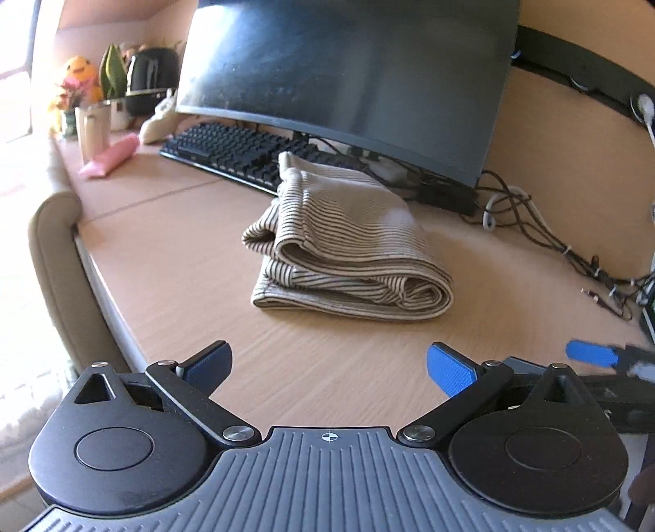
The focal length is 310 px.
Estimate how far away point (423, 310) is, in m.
0.259
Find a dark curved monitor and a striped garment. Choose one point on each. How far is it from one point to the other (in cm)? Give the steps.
Dark curved monitor: at (352, 70), depth ~ 37.1 cm
Striped garment: at (348, 242), depth ~ 23.8 cm
Gap across the image ~ 26.2 cm
Depth gap = 37.1 - 23.8 = 13.3 cm
Straight-line distance = sqrt(gap across the image**2 + depth gap**2) = sqrt(26.2**2 + 13.3**2) = 29.4 cm
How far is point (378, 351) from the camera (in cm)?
22.8
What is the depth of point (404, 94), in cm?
34.5
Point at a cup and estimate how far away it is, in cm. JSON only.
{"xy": [93, 129], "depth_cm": 45.6}
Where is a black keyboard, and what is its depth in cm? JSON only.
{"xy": [242, 154], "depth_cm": 49.1}
